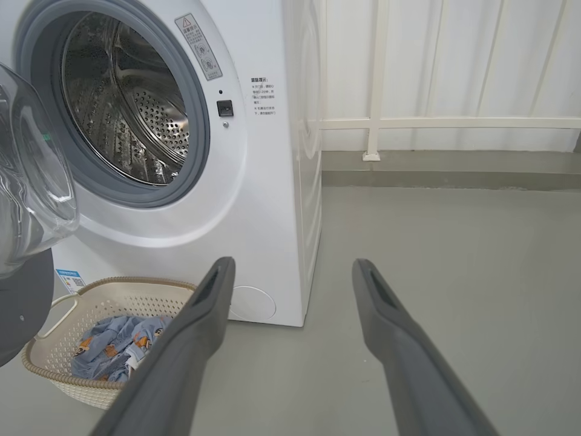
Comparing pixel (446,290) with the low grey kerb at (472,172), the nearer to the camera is pixel (446,290).
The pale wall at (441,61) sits 43 inches from the camera.
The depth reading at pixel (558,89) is 42 inches.
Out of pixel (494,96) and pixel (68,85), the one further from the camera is pixel (494,96).
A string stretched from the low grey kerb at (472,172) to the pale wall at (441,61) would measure 16 inches.
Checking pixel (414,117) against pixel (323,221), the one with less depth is pixel (323,221).
